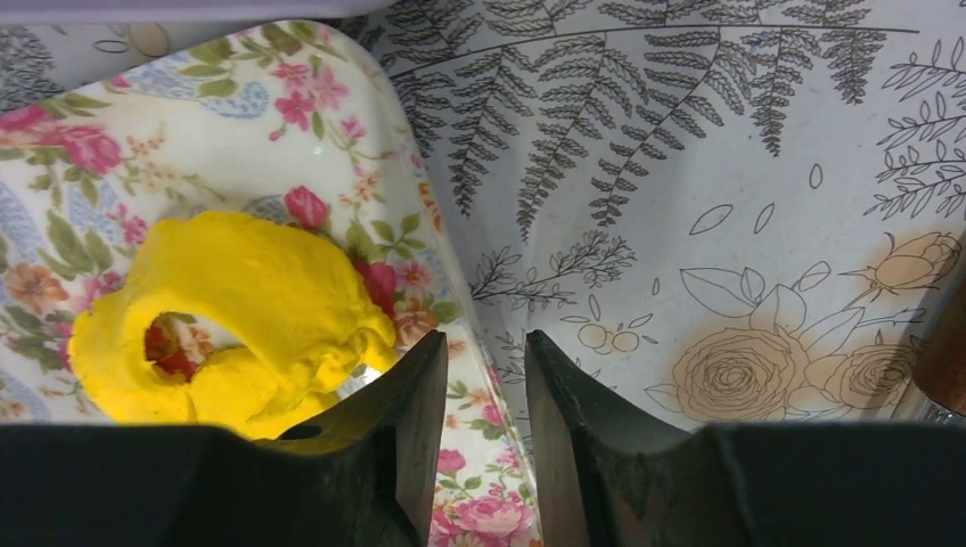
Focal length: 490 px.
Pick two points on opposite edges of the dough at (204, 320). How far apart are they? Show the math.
Real size ≈ 10.6 cm
Opposite edges: (91, 306), (394, 344)
Size in pixels = √((394 − 91)² + (344 − 306)²) = 305 px
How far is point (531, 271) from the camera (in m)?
0.148
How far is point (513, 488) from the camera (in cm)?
19.5
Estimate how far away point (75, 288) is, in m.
0.173
